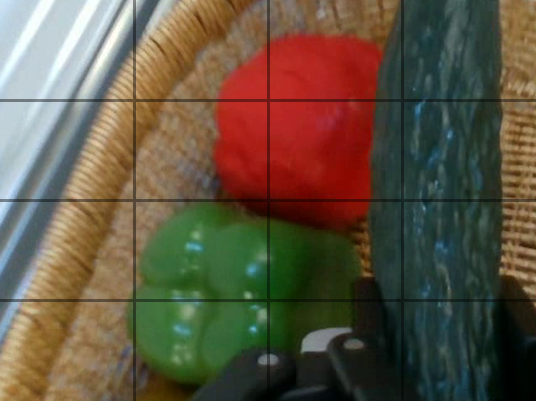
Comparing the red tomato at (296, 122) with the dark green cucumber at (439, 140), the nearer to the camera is the dark green cucumber.
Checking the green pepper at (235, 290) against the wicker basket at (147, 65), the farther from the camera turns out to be the wicker basket.
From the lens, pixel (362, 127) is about 27.2 centimeters away.
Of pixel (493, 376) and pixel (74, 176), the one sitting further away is pixel (74, 176).
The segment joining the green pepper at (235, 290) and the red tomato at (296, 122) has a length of 6.8 centimeters.
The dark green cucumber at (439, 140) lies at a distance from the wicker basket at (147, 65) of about 17.0 centimeters.
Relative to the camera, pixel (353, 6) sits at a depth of 32.4 centimeters.
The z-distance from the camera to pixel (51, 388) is 27.7 centimeters.
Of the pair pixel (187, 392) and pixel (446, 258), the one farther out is pixel (187, 392).
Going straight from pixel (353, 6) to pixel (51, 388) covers 19.6 centimeters.
